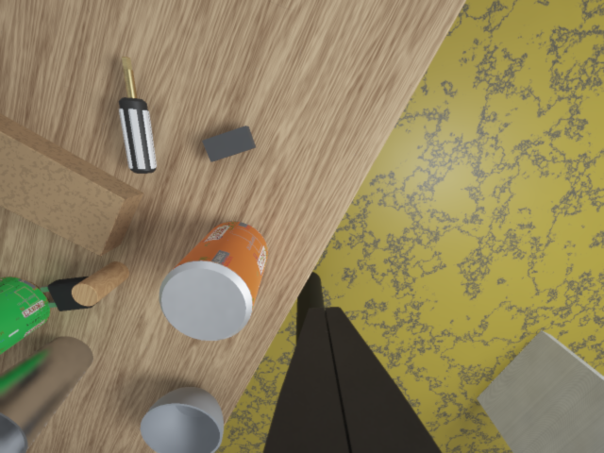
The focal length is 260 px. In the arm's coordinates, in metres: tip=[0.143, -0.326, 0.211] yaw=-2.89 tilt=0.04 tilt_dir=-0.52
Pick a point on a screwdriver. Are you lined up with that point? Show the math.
Screwdriver: pixel (136, 126)
Where the gripper would land: (310, 204)
Error right in the picture ~ -0.162 m
Error up in the picture ~ 0.085 m
Picture right, in the arm's axes = (cos(yaw), sin(yaw)) = (cos(-2.89), sin(-2.89)) = (-0.969, -0.249)
Picture up, in the arm's axes = (-sin(yaw), cos(yaw)) = (0.249, -0.969)
Move = error right * picture right + error up * picture up = -0.162 * (-0.969, -0.249) + 0.085 * (0.249, -0.969) = (0.178, -0.042) m
New position = tip + move = (0.143, -0.326) + (0.178, -0.042) = (0.321, -0.368) m
Length of the move = sqrt(0.178**2 + (-0.042)**2) = 0.183 m
Lined up (within 0.02 m)? 0.183 >= 0.02, so no
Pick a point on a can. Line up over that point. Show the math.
Can: pixel (216, 283)
Where the gripper would land: (310, 204)
Error right in the picture ~ -0.076 m
Error up in the picture ~ -0.033 m
Picture right, in the arm's axes = (cos(yaw), sin(yaw)) = (cos(-2.89), sin(-2.89)) = (-0.969, -0.249)
Picture up, in the arm's axes = (-sin(yaw), cos(yaw)) = (0.249, -0.969)
Move = error right * picture right + error up * picture up = -0.076 * (-0.969, -0.249) + (-0.033) * (0.249, -0.969) = (0.065, 0.051) m
New position = tip + move = (0.143, -0.326) + (0.065, 0.051) = (0.208, -0.275) m
Length of the move = sqrt(0.065**2 + 0.051**2) = 0.083 m
Already lined up (within 0.02 m)? 0.083 >= 0.02, so no
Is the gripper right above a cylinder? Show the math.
Cylinder: pixel (100, 283)
Where the gripper would land: (310, 204)
Error right in the picture ~ -0.224 m
Error up in the picture ~ -0.068 m
Picture right, in the arm's axes = (cos(yaw), sin(yaw)) = (cos(-2.89), sin(-2.89)) = (-0.969, -0.249)
Picture up, in the arm's axes = (-sin(yaw), cos(yaw)) = (0.249, -0.969)
Move = error right * picture right + error up * picture up = -0.224 * (-0.969, -0.249) + (-0.068) * (0.249, -0.969) = (0.200, 0.122) m
New position = tip + move = (0.143, -0.326) + (0.200, 0.122) = (0.343, -0.204) m
Length of the move = sqrt(0.200**2 + 0.122**2) = 0.234 m
Lined up (within 0.02 m)? 0.234 >= 0.02, so no
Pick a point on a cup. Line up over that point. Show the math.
Cup: pixel (39, 390)
Where the gripper would land: (310, 204)
Error right in the picture ~ -0.298 m
Error up in the picture ~ -0.179 m
Picture right, in the arm's axes = (cos(yaw), sin(yaw)) = (cos(-2.89), sin(-2.89)) = (-0.969, -0.249)
Picture up, in the arm's axes = (-sin(yaw), cos(yaw)) = (0.249, -0.969)
Move = error right * picture right + error up * picture up = -0.298 * (-0.969, -0.249) + (-0.179) * (0.249, -0.969) = (0.244, 0.248) m
New position = tip + move = (0.143, -0.326) + (0.244, 0.248) = (0.387, -0.078) m
Length of the move = sqrt(0.244**2 + 0.248**2) = 0.348 m
Already lined up (within 0.02 m)? 0.348 >= 0.02, so no
